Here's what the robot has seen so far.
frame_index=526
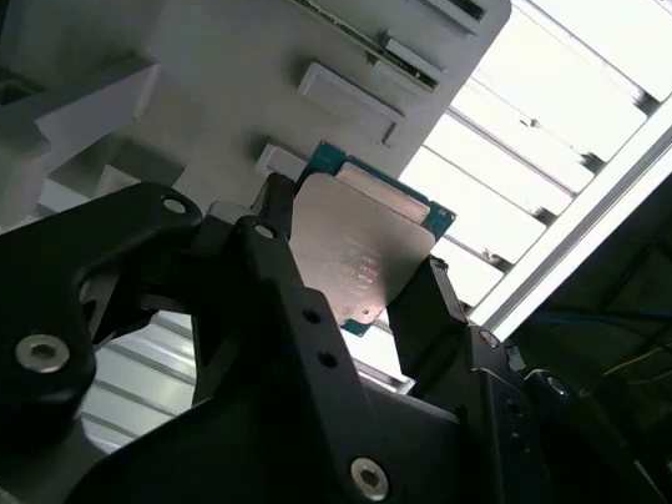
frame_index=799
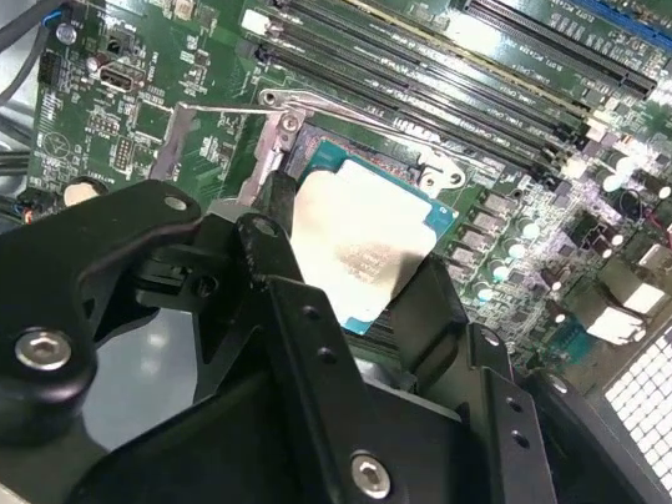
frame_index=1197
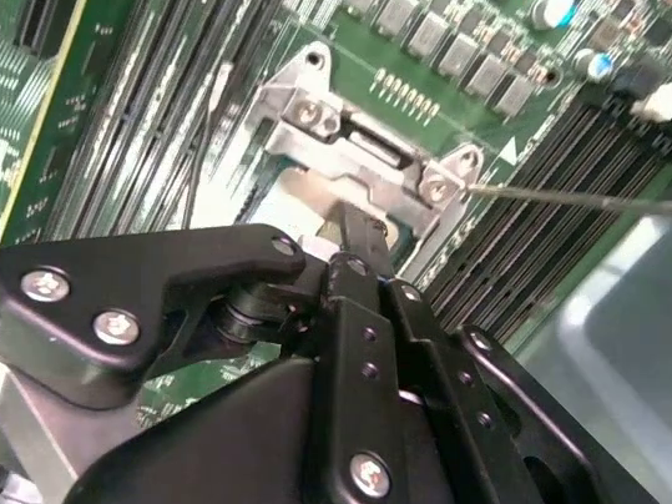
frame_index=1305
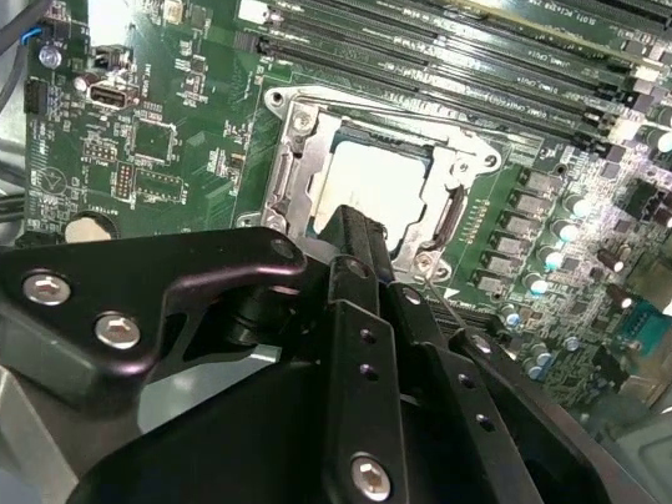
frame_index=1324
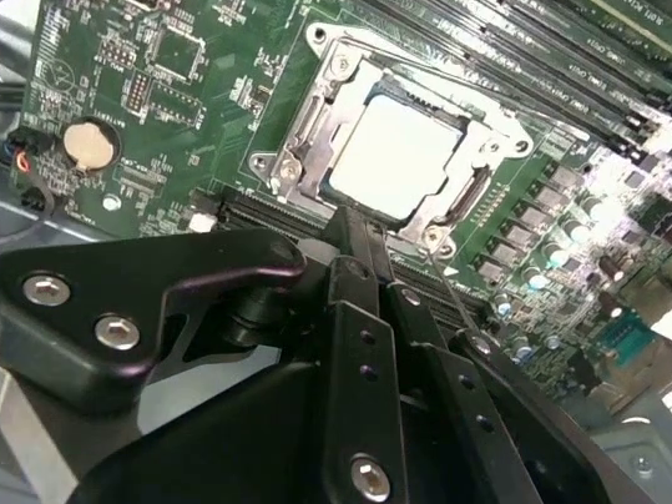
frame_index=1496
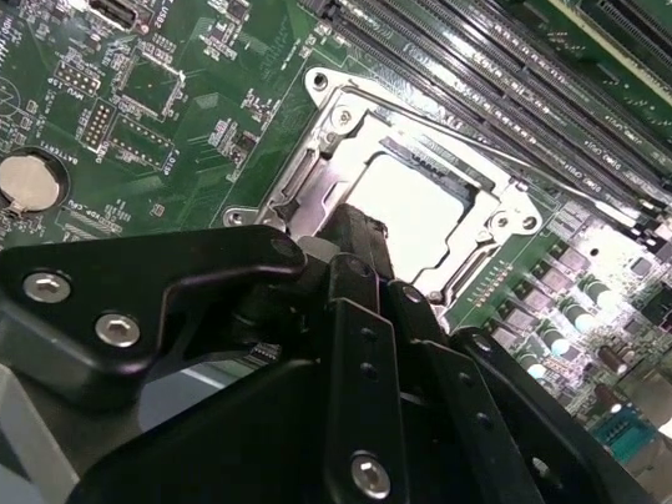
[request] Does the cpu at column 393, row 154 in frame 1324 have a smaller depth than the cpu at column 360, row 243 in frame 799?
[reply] No.
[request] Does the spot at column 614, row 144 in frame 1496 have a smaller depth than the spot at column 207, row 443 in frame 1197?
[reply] No.
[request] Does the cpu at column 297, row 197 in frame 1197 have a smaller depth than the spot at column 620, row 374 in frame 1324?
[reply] Yes.
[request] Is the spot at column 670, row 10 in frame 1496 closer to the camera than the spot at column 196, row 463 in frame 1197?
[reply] No.
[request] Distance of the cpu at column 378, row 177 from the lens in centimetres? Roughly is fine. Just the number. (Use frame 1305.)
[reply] 21
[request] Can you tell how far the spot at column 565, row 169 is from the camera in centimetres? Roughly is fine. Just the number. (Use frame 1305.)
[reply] 22
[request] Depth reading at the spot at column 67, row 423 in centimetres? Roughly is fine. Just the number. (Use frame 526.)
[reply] 6
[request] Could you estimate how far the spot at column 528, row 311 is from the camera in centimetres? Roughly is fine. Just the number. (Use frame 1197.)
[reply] 18
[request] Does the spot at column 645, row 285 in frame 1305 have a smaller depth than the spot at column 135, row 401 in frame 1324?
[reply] No.
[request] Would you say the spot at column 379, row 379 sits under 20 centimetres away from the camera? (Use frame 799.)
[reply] No.
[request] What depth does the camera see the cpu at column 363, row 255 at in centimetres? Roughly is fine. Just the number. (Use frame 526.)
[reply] 14
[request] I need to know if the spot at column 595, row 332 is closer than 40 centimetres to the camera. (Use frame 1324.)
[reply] Yes.
